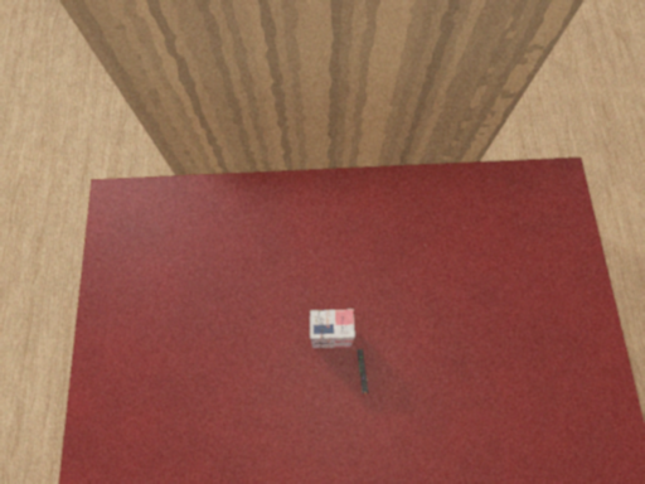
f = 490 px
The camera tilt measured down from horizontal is 72°.
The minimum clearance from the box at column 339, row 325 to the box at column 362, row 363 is 0.010 m.
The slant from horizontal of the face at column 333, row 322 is 0°.
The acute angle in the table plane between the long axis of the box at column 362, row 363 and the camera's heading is 5°.
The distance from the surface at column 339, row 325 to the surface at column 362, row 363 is 0.095 m.
